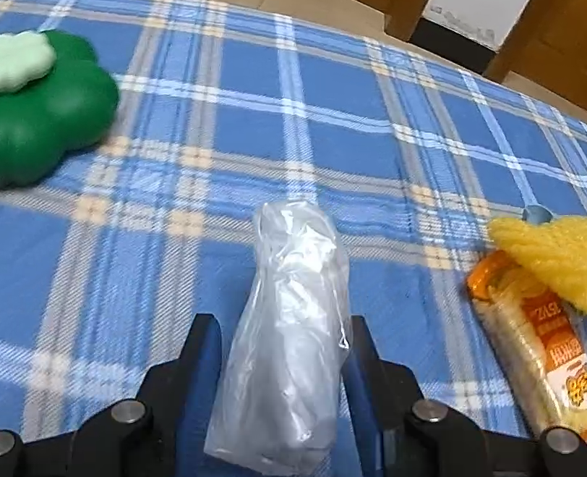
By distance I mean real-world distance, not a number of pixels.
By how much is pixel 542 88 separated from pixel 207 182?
2.175 metres

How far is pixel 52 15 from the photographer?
0.227 metres

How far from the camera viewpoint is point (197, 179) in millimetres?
185

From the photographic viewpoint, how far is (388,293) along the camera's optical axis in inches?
7.04

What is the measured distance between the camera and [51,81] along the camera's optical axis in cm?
15.8

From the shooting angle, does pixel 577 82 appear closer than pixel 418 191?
No

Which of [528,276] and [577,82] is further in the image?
[577,82]

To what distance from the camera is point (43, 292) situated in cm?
13.7

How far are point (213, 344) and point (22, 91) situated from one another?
131 millimetres

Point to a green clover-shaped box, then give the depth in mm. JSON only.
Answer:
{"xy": [20, 108], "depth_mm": 146}

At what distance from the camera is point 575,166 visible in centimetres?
30.0

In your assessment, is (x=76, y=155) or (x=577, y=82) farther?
(x=577, y=82)

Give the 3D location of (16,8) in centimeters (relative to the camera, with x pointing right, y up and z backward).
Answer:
(-18.5, 15.0, -22.4)

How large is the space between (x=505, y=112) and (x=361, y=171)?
17.3 cm

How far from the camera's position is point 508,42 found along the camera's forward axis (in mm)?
1509

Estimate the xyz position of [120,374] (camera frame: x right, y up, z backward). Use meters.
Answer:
(-0.055, -0.044, -0.131)

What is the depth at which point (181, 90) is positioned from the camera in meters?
0.216

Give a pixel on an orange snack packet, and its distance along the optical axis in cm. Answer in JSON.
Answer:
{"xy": [544, 350], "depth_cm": 15.7}

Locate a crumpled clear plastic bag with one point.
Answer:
(288, 343)

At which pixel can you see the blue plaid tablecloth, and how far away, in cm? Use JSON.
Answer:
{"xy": [219, 140], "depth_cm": 20.2}

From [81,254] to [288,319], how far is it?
0.088 metres
